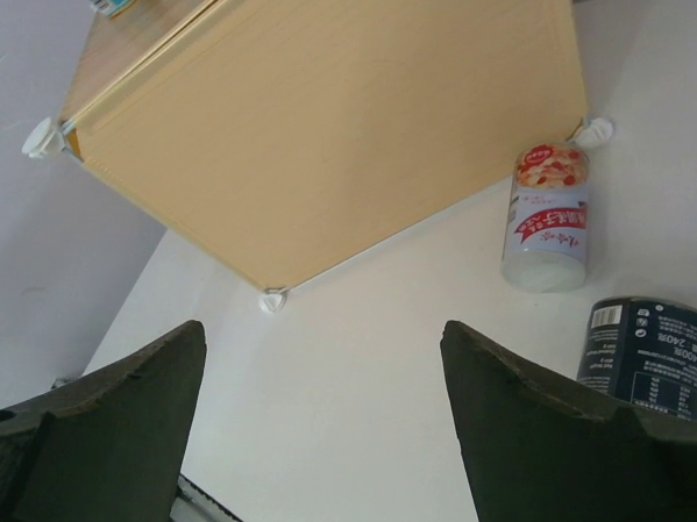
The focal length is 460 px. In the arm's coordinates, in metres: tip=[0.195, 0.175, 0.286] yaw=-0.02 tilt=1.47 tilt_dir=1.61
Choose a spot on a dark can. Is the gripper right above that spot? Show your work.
Dark can: at (639, 360)
Spot straight below the gripper: (512, 463)
Offset right in the picture ≈ 0.100 m
Offset up in the picture ≈ 0.040 m
Picture right, in the arm's axes = (cos(yaw), sin(yaw)) = (cos(-0.02), sin(-0.02)) = (1.000, -0.020)
Picture up, in the arm's axes = (-sin(yaw), cos(yaw)) = (0.020, 1.000)
Move = offset right × picture right + offset up × picture up = 0.100 × (1.000, -0.020) + 0.040 × (0.020, 1.000) = (0.101, 0.038) m
Goal = tip + move = (0.195, 0.175) + (0.101, 0.038) = (0.296, 0.213) m
Distance to move = √(0.101² + 0.038²) = 0.108 m
Lined up (within 0.02 m)? 0.108 ≥ 0.02, so no
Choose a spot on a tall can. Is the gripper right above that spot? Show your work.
Tall can: at (548, 208)
Spot straight below the gripper: (512, 463)
Offset right in the picture ≈ 0.080 m
Offset up in the picture ≈ 0.183 m
Picture right, in the arm's axes = (cos(yaw), sin(yaw)) = (cos(-0.02), sin(-0.02)) = (1.000, -0.020)
Picture up, in the arm's axes = (-sin(yaw), cos(yaw)) = (0.020, 1.000)
Move = offset right × picture right + offset up × picture up = 0.080 × (1.000, -0.020) + 0.183 × (0.020, 1.000) = (0.084, 0.181) m
Goal = tip + move = (0.195, 0.175) + (0.084, 0.181) = (0.279, 0.356) m
Distance to move = √(0.084² + 0.181²) = 0.200 m
Lined up (within 0.02 m)? 0.200 ≥ 0.02, so no
